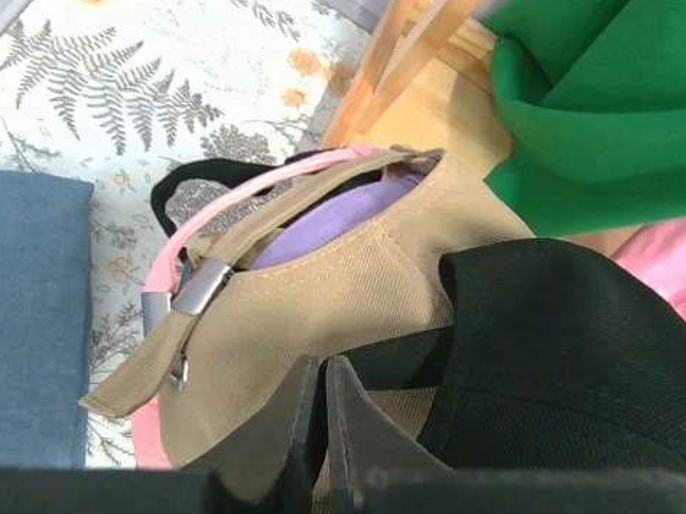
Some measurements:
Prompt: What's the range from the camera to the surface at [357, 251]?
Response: 0.168 m.

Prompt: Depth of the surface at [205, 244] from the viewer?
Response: 0.192 m.

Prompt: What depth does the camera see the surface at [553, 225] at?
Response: 0.457 m.

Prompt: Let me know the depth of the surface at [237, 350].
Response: 0.163 m.

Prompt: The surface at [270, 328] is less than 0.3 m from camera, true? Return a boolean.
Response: True

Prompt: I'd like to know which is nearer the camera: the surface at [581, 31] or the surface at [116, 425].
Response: The surface at [116, 425].

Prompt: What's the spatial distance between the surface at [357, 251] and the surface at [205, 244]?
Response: 0.057 m.

